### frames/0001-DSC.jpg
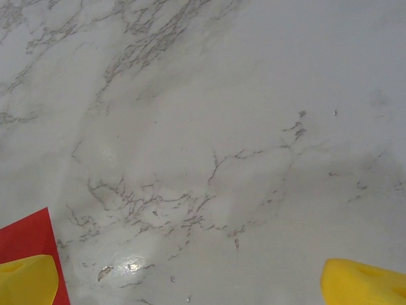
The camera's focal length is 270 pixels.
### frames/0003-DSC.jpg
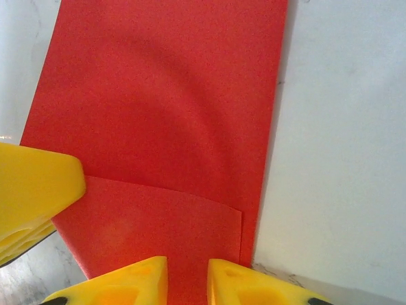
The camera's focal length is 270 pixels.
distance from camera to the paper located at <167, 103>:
9.7 centimetres
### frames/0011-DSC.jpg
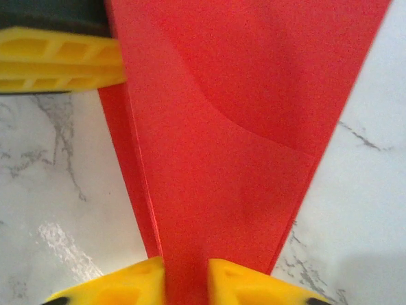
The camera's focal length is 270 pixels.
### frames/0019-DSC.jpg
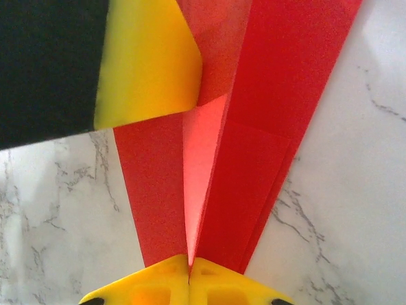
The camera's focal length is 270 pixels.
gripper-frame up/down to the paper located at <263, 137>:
up by 4.4 centimetres
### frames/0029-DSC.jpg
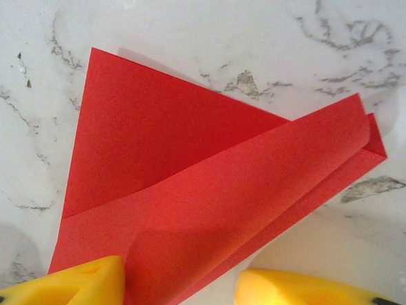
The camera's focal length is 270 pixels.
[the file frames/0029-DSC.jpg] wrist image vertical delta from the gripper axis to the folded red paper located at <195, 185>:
up by 3.3 centimetres
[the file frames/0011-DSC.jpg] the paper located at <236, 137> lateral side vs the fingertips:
right
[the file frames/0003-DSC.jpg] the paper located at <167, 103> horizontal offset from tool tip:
left by 0.8 centimetres
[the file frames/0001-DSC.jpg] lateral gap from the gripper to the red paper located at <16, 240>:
left by 13.4 centimetres
